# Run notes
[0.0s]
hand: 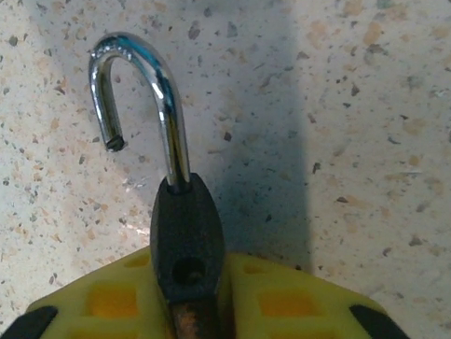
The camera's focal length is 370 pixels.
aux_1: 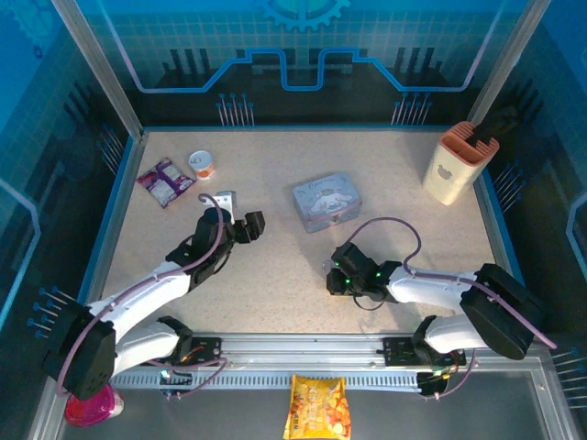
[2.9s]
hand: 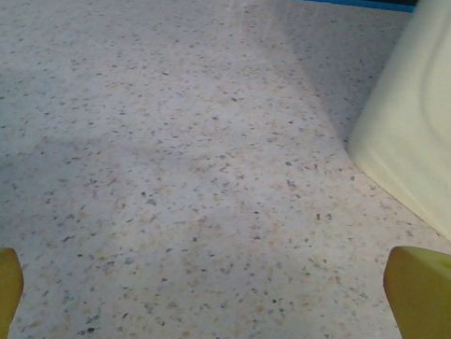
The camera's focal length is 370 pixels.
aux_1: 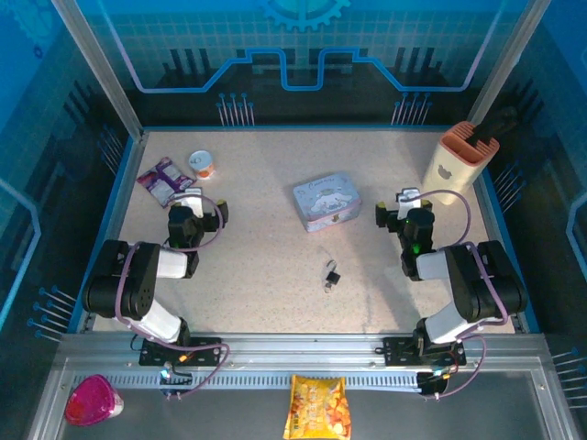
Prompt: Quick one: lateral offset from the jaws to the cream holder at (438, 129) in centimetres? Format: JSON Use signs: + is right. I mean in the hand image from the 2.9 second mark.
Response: {"right_cm": 12.0}

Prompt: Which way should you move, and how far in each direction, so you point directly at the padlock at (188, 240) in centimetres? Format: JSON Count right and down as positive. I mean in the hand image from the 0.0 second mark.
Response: {"right_cm": -0.3, "down_cm": -2.3}

